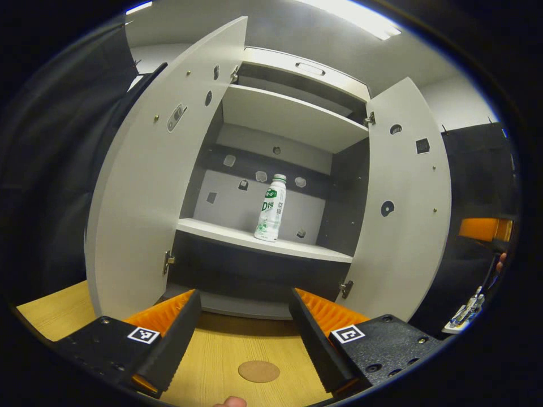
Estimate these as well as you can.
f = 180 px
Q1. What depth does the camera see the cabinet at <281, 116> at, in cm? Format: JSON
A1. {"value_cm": 54.5}

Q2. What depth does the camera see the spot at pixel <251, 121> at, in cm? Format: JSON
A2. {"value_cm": 61.0}

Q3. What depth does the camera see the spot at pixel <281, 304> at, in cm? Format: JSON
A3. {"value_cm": 45.0}

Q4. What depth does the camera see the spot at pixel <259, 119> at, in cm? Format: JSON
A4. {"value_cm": 59.3}

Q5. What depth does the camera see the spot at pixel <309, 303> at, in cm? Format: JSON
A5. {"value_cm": 11.5}

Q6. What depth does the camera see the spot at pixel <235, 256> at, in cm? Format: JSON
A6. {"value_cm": 61.0}

